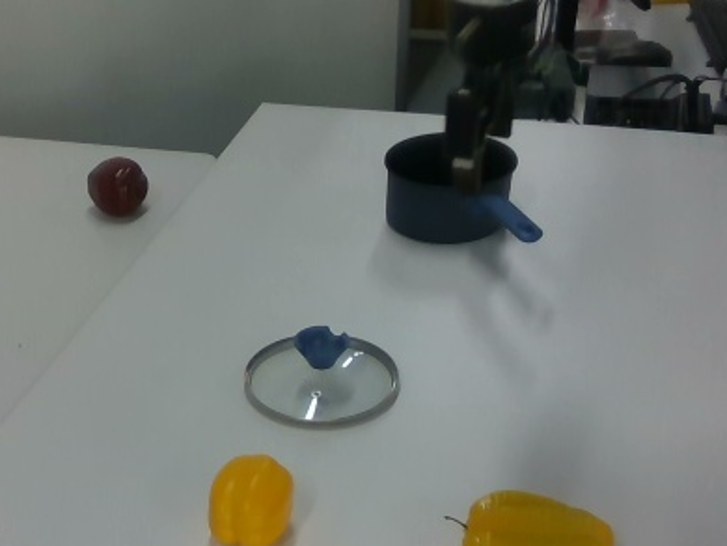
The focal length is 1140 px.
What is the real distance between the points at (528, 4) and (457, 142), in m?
0.125
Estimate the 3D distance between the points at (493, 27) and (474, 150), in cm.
10.6
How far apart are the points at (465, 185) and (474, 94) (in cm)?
8.6
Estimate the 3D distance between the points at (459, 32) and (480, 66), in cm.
3.3
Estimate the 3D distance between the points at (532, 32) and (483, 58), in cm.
4.5
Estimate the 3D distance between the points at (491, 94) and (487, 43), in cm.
5.4
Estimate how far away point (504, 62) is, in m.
0.948
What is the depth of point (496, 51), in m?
0.941
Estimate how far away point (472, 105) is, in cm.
94.5
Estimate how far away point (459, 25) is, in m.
0.942
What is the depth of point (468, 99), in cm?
94.7
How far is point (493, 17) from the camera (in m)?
0.924
